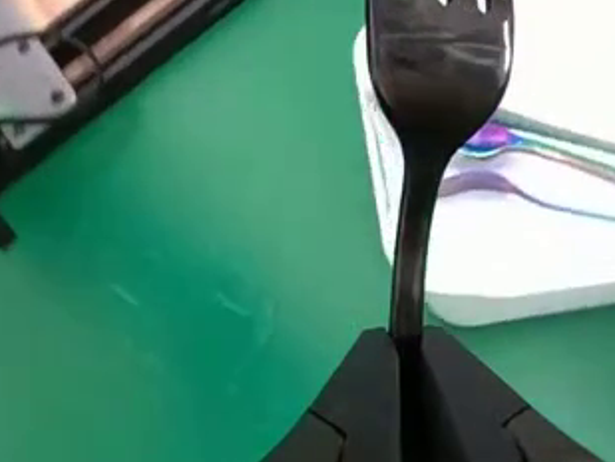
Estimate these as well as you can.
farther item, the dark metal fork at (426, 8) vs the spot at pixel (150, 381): the spot at pixel (150, 381)
